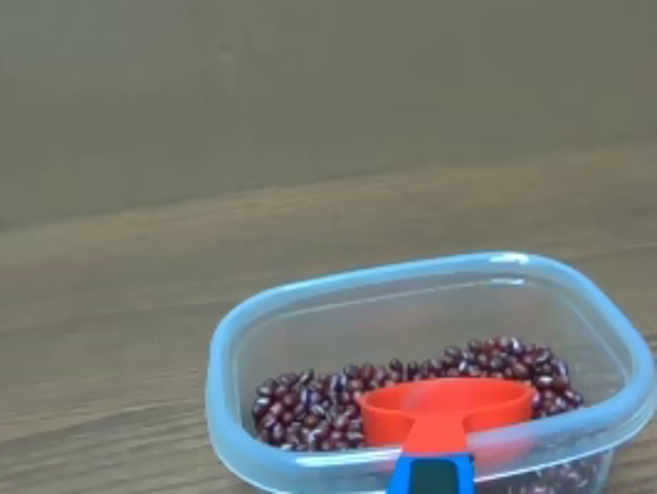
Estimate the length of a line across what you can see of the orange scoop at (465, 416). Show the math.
Actual size ≈ 5.9 cm
Edges: (364, 416), (529, 416)
Apparent size = 529 - 364 = 165 px
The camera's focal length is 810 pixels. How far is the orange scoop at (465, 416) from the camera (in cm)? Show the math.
Distance = focal length × actual size / apparent size = 810 × 5.9 / 165 = 29.0 cm
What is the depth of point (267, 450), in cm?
26.3
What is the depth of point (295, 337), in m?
0.352
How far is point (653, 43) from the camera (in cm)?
60.3
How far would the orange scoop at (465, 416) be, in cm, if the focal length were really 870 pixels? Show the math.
Distance = focal length × actual size / apparent size = 870 × 5.9 / 165 = 31.1 cm
